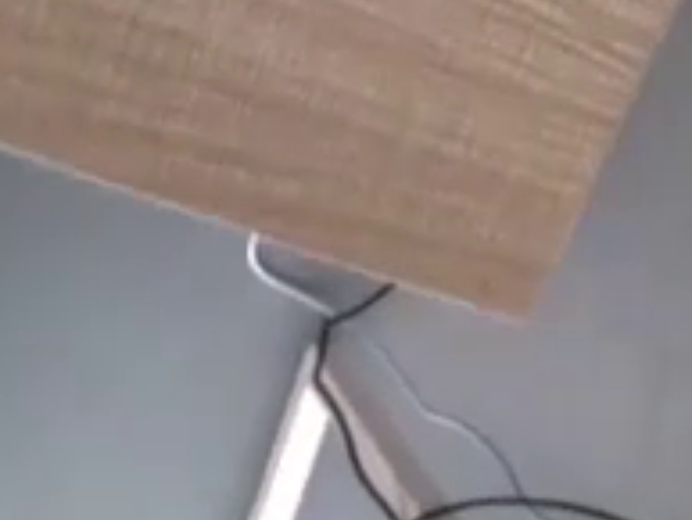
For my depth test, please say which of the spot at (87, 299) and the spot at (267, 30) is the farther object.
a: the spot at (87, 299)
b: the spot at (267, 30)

a

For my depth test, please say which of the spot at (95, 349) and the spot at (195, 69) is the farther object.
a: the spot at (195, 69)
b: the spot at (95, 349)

b

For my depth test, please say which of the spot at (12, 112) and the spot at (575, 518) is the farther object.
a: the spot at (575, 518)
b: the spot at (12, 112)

a

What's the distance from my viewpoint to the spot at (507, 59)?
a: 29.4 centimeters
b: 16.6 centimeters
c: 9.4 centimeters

a

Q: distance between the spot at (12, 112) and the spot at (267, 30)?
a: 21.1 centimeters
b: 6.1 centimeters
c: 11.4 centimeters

b

